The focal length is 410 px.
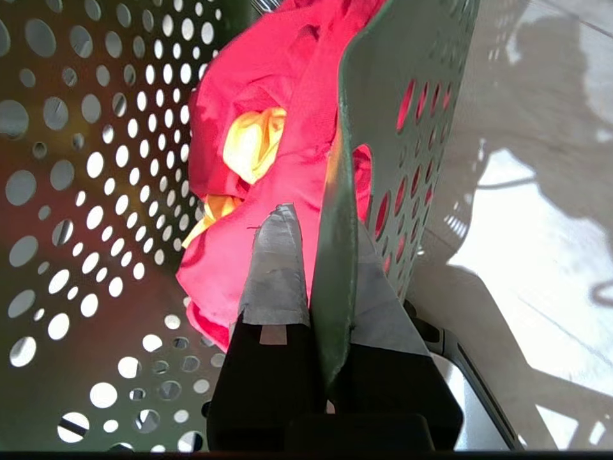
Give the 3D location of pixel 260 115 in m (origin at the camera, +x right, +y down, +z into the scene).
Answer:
(-0.034, -0.085, 0.301)

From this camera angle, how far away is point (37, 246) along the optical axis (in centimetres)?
19.2

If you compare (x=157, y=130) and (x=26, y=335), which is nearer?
(x=26, y=335)

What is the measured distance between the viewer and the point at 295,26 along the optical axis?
0.268 metres

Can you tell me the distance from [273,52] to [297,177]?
12.3cm

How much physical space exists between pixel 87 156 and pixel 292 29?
0.154 m

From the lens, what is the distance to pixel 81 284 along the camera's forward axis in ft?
0.726

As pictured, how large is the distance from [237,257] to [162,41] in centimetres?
15.0

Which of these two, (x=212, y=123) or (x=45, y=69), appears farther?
(x=212, y=123)

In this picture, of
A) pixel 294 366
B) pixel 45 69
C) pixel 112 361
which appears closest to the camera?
pixel 294 366

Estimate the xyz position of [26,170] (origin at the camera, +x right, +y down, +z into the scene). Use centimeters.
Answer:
(-13.0, -2.8, 18.0)

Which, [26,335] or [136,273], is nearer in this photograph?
[26,335]

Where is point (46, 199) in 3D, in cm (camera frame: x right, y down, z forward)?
(-12.9, -1.5, 19.3)

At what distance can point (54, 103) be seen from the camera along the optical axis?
188mm

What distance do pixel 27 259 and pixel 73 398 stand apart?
0.090 m

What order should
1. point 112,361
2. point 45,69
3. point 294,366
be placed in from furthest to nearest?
point 112,361 → point 45,69 → point 294,366

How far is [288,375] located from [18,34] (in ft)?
0.610

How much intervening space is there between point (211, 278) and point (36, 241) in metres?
0.090

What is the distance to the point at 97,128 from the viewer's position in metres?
0.215

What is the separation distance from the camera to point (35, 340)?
0.198 meters

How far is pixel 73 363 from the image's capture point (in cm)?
22.1

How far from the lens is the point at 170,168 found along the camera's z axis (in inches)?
11.15

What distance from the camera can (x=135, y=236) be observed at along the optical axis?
256 millimetres
